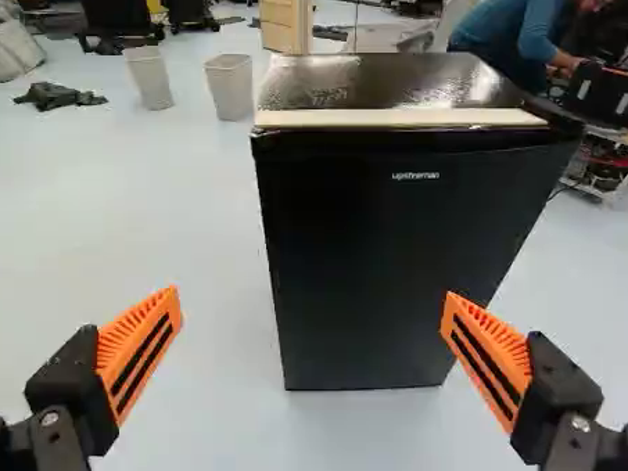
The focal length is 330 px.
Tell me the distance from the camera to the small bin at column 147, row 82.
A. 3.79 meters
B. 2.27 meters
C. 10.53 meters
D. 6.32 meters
B

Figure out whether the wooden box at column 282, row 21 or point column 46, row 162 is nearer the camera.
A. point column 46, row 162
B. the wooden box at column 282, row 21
A

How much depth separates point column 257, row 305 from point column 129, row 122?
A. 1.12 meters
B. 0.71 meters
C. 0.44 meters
A

